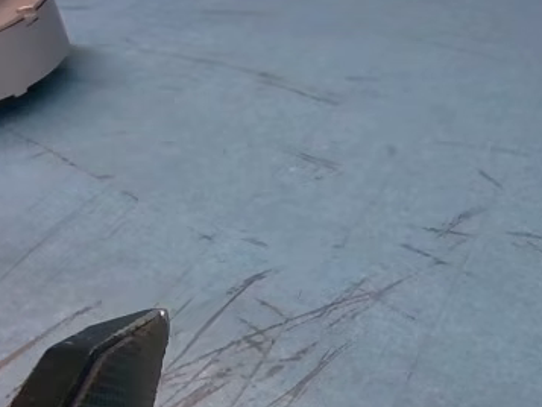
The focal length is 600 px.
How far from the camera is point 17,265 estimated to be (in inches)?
7.66

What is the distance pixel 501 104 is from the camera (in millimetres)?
240

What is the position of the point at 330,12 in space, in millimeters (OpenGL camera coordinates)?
(33, 101, -328)

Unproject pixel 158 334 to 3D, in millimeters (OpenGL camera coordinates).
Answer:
(-18, -22, -98)

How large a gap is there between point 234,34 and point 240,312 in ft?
0.622

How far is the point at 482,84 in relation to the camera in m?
0.253

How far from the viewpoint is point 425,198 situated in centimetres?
19.9

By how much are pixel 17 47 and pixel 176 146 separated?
85 millimetres

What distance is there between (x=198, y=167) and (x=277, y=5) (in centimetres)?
15.3

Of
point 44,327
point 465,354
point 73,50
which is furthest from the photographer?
point 73,50

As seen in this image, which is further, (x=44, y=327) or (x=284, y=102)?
(x=284, y=102)

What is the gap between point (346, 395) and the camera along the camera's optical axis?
0.143 meters

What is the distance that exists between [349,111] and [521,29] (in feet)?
0.361

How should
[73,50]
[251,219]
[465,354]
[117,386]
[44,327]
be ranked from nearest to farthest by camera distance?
1. [117,386]
2. [465,354]
3. [44,327]
4. [251,219]
5. [73,50]

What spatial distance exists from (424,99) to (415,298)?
0.110 metres

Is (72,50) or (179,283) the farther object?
(72,50)

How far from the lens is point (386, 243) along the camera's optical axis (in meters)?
0.184

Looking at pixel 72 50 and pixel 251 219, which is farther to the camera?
pixel 72 50

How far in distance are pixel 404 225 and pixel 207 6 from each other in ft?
0.698

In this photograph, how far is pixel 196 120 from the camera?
0.254m

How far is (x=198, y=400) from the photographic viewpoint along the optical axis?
0.147 metres

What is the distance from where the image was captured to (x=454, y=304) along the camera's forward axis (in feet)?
0.532

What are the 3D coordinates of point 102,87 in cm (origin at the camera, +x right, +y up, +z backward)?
(-7.6, 5.2, -28.6)
